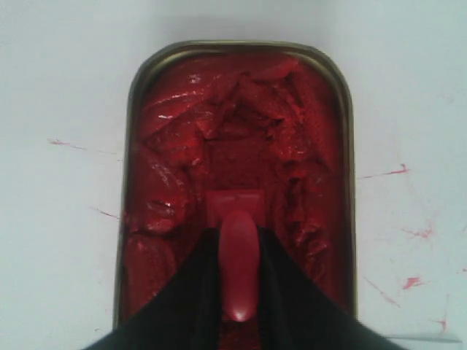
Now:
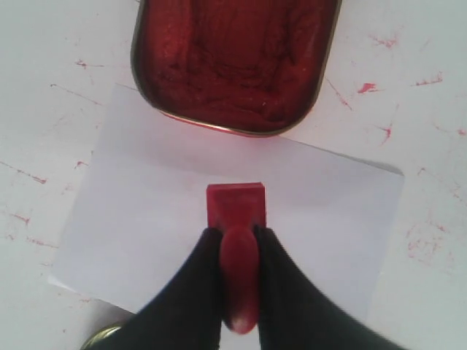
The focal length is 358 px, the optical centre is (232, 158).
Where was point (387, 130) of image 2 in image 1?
[442, 322]
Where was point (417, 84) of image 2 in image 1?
[463, 270]
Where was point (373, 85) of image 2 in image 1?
[418, 279]
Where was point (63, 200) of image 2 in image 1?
out of view
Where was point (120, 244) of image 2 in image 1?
out of view
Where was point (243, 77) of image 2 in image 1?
hidden
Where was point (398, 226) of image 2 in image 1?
out of view
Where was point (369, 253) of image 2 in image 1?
out of view
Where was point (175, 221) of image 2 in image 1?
out of view
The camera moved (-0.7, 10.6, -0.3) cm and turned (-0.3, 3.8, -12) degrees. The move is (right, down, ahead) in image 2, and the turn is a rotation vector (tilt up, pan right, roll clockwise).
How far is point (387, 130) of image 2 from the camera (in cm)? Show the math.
Match in image 1: (442, 322)
Lens distortion: small
With the camera's turn undone = (442, 322) rotated by (0.3, -3.8, 12) degrees = (374, 351)
Shift in y = 351 - 130 = 221 px
Pixels from centre = 351 - 158 = 193 px
Depth = (focal length * move down - pixels from centre * move ahead) / shift = (358 * 10.6 - 193 * (-0.3)) / 221 = (3794.8 - (-57.9)) / 221 = 3852.7 / 221 = 17.4 cm
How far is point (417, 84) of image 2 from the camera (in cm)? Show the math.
Match in image 1: (463, 270)
Lens distortion: small
With the camera's turn undone = (463, 270) rotated by (0.3, -3.8, 12) degrees = (404, 305)
Shift in y = 305 - 84 = 221 px
Pixels from centre = 305 - 158 = 147 px
Depth = (focal length * move down - pixels from centre * move ahead) / shift = (358 * 10.6 - 147 * (-0.3)) / 221 = (3794.8 - (-44.1)) / 221 = 3838.9 / 221 = 17.4 cm
